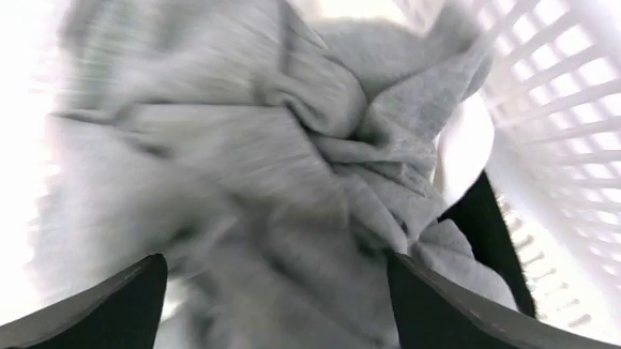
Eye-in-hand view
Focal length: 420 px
[INFO] TCP advance needed to reach the white basket seen at [553, 86]: 37 millimetres
[INFO] lateral gap from the gripper to the white basket seen at [553, 86]: 90 millimetres right
